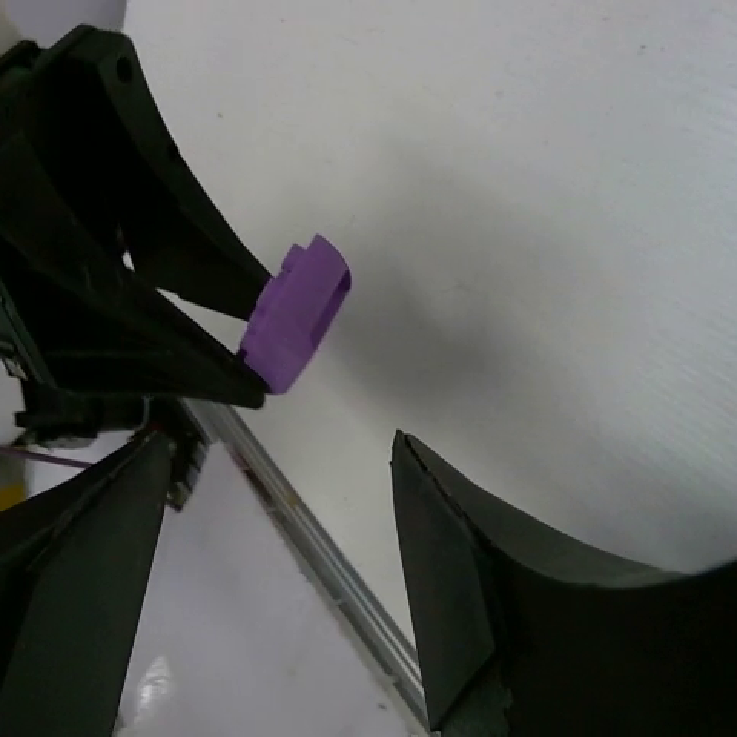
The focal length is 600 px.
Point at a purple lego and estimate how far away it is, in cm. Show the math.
Pixel: (300, 303)
Opposite edges: (262, 294), (326, 331)
Span in pixels = √((326 - 262)² + (331 - 294)²) = 74 px
True span ≈ 2.3 cm
Distance = focal length × true span / span in pixels = 600 × 2.3 / 74 = 18.6 cm
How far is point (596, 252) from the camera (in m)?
0.276
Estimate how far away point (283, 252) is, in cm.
45.9
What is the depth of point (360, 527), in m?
0.414
